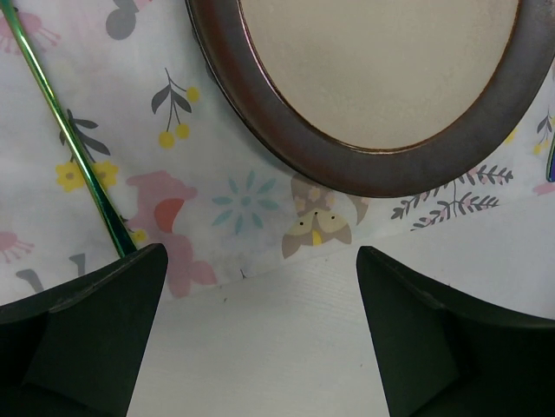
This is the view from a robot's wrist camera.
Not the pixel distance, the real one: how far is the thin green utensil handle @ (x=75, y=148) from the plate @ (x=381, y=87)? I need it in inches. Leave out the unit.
6.7
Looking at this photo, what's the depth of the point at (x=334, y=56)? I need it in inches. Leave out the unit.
7.4
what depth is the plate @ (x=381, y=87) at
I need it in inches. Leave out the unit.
8.0
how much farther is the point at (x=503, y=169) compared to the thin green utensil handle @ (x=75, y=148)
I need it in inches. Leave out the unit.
3.8
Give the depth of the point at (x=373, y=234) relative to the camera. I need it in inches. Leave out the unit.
9.2
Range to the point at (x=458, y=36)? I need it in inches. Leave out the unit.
8.1
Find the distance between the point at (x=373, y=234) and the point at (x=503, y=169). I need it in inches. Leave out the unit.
4.7
